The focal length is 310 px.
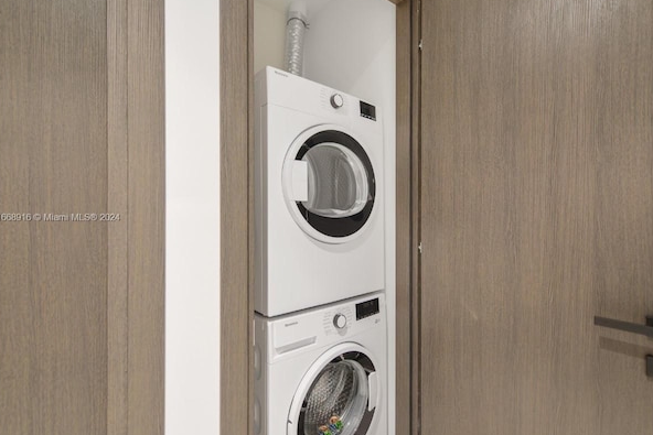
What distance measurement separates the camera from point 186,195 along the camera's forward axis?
2.56ft

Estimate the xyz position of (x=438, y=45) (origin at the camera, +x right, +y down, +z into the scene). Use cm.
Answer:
(44, -68, 122)

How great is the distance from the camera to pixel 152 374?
2.43ft

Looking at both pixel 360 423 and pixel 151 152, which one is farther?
pixel 360 423

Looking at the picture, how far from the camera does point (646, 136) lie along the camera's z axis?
2.56 feet

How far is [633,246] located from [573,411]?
521mm

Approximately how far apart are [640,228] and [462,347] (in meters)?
0.67

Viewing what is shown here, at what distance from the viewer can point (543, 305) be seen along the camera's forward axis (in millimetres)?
968

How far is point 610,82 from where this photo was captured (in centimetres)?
84

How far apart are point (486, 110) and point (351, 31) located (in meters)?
0.82

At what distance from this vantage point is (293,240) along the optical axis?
108cm

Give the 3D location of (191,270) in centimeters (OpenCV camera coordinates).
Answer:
(-34, 13, 79)

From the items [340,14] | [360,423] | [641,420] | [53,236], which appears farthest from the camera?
[340,14]

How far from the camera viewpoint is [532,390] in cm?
99

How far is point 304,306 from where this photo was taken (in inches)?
44.0

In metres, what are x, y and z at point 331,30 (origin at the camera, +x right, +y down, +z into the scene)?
(0.03, -0.98, 1.64)

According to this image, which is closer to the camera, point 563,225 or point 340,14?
point 563,225

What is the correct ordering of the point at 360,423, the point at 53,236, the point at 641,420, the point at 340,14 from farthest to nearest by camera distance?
the point at 340,14, the point at 360,423, the point at 641,420, the point at 53,236

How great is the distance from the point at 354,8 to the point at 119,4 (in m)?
1.12

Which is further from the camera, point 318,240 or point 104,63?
point 318,240

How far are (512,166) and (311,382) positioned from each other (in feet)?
3.31

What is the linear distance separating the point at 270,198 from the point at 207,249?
0.29m

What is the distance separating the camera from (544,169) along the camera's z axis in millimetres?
958
